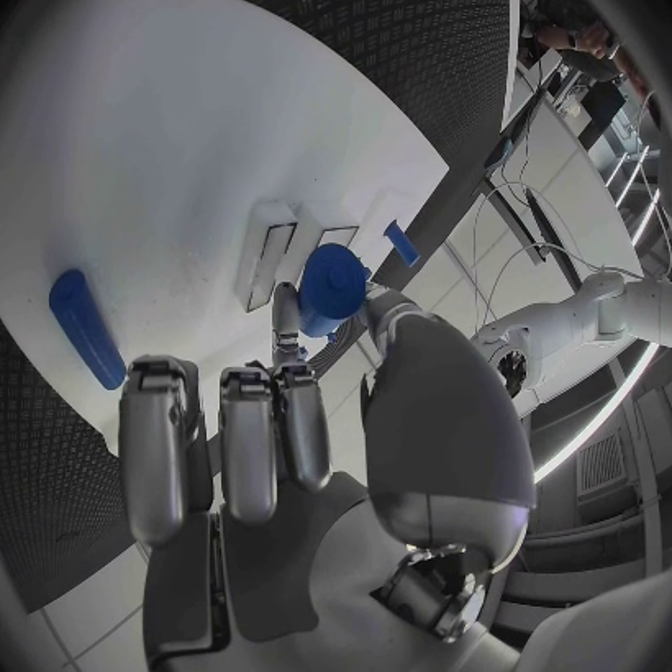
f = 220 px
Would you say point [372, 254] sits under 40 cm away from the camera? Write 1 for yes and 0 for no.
1

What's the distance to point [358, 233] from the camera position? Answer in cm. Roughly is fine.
19

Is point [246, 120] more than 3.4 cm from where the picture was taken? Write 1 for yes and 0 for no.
1

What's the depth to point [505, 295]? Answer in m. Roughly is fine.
1.24

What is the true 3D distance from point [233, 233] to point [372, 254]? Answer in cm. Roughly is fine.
21

